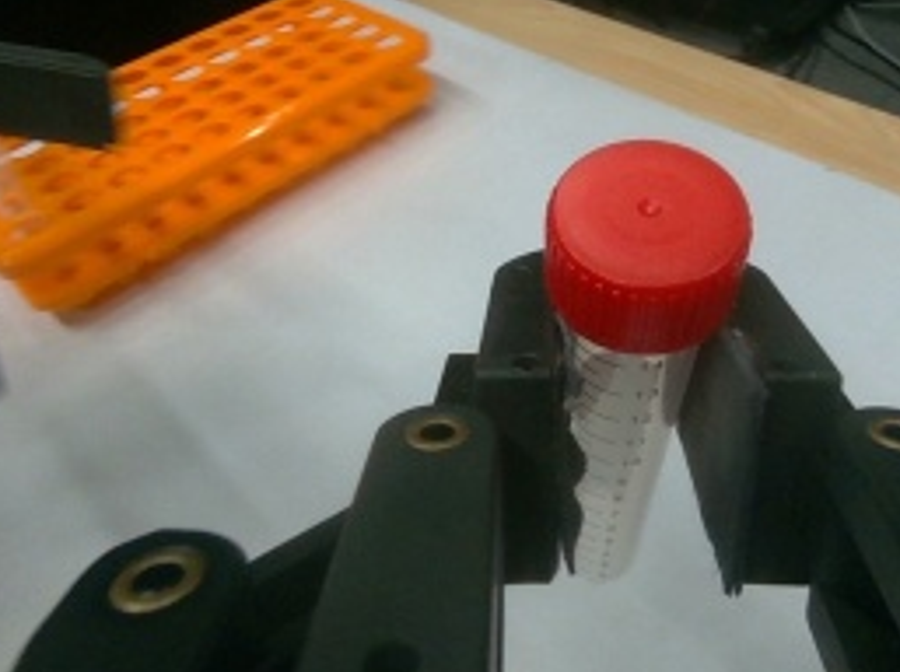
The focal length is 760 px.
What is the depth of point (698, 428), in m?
0.09
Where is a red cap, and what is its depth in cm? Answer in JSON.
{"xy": [649, 215], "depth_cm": 7.9}
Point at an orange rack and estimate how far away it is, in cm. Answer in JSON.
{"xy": [274, 92], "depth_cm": 39.8}
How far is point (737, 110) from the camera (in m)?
0.47
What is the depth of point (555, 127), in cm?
43.8
